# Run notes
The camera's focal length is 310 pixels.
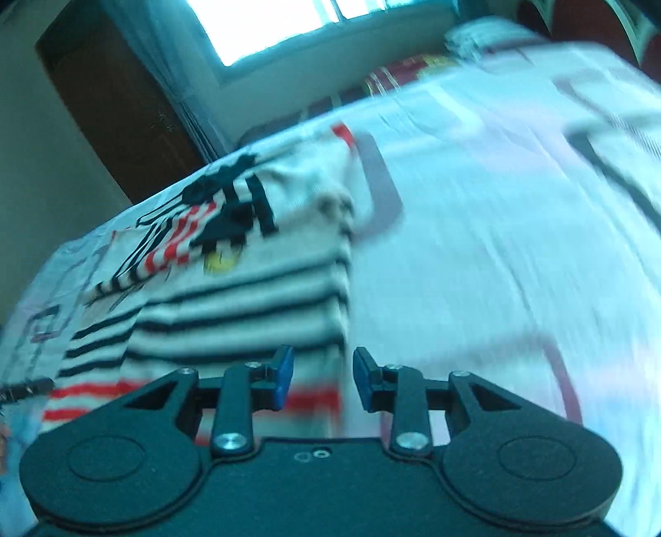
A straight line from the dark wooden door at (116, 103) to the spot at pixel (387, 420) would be two thousand five hundred twenty-eight millimetres long.
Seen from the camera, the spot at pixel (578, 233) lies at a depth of one hundred seventy-nine millimetres.
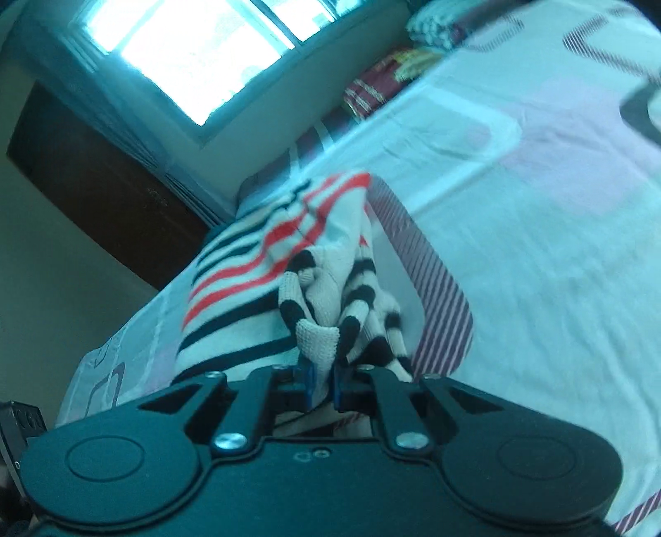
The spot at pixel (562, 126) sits one hundred seventy-four millimetres from the camera.
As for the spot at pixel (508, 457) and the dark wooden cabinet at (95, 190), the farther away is the dark wooden cabinet at (95, 190).
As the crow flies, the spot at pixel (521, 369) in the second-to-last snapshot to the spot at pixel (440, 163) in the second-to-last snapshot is two hundred nineteen millimetres.
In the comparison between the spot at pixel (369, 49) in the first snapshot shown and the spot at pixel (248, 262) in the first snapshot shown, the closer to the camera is the spot at pixel (248, 262) in the first snapshot shown.
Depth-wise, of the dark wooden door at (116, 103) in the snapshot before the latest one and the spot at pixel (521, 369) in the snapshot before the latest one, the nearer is the spot at pixel (521, 369) in the snapshot before the latest one.
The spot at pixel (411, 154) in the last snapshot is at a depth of two hundred eighty-two millimetres.
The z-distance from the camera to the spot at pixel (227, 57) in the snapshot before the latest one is one thousand five hundred fifty-five millimetres.
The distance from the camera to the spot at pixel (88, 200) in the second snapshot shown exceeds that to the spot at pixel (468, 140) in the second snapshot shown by one thousand five hundred fourteen millimetres.
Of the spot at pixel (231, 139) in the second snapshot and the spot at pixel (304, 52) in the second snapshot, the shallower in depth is the spot at pixel (304, 52) in the second snapshot.
